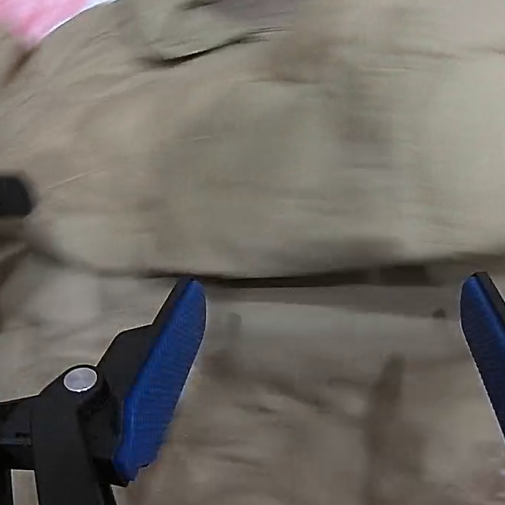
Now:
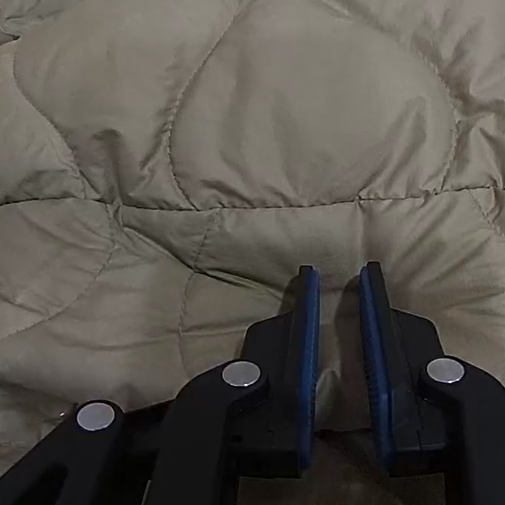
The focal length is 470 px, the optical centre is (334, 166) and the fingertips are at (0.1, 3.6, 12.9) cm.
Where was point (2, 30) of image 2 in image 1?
[141, 50]
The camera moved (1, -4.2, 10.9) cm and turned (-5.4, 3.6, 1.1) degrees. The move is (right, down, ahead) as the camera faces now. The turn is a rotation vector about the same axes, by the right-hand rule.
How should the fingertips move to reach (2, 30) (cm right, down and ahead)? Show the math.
Match in image 1: (141, 50)
Lens distortion: too large to triangulate
Estimated depth ≈ 19.4 cm
Right of the camera ≈ -17.4 cm
Down from the camera ≈ -7.2 cm
From the fingertips = (right, down, depth) - fingertips = (-17.4, -7.2, 19.4) - (0.1, 3.6, 12.9) = (-17.5, -10.8, 6.5) cm
If I closed now, would that point be between the fingertips? no
